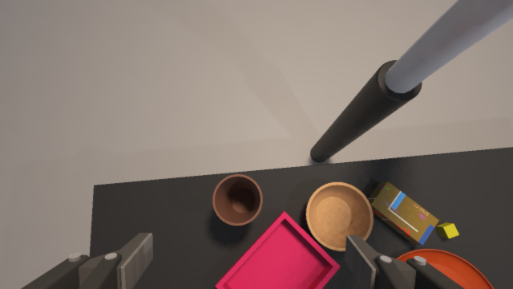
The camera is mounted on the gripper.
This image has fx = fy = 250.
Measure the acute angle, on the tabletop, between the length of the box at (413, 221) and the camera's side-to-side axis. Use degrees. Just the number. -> 40
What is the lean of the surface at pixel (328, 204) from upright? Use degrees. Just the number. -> 90
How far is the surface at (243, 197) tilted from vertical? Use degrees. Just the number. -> 90
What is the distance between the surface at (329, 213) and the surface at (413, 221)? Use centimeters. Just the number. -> 14
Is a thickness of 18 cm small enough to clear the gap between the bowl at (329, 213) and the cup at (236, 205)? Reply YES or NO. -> NO
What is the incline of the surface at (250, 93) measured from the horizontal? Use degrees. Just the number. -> 0
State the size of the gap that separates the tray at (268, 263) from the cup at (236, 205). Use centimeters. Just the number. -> 4
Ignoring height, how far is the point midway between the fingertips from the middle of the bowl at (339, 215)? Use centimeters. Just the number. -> 13
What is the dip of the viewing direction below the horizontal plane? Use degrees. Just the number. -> 77
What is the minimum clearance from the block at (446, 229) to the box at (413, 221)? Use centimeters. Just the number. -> 2
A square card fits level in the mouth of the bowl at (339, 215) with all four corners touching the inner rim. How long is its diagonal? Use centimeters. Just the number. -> 10
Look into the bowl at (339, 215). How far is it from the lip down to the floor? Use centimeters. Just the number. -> 4
